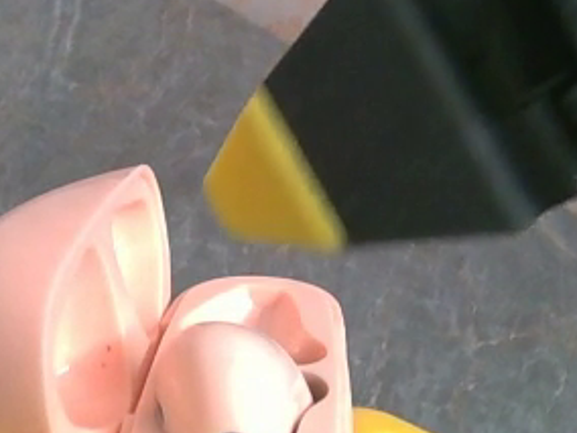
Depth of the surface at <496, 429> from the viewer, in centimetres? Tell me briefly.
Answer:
Close to 45.8 cm.
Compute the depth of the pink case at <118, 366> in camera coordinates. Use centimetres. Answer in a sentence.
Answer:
It's about 7.7 cm away.
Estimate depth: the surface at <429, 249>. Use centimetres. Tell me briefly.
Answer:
Close to 56.1 cm.
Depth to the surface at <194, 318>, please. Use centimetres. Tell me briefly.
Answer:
Depth: 9.2 cm.
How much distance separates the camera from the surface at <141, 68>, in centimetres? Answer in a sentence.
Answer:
It's about 60.8 cm away.
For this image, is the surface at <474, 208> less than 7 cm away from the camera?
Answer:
no
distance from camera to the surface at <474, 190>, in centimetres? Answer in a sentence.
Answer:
The camera is 15.0 cm from the surface at <474, 190>.
